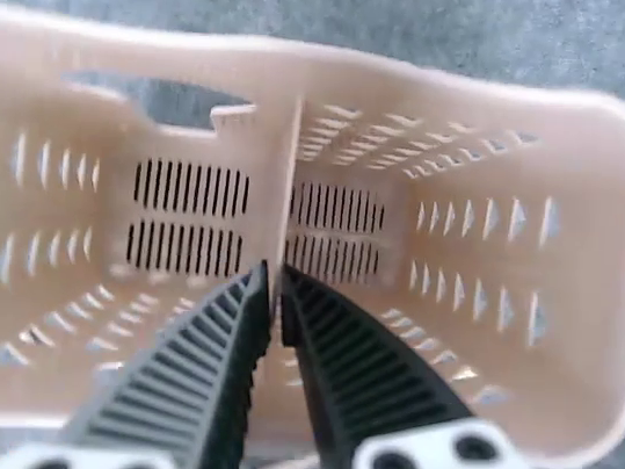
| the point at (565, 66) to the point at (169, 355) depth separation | 17.8 cm. |
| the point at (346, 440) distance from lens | 8.1 cm. |
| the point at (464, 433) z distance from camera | 7.7 cm. |
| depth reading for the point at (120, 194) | 23.9 cm. |
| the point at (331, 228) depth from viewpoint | 25.4 cm. |
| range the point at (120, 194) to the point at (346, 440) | 19.0 cm. |
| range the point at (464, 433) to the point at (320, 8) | 23.4 cm. |
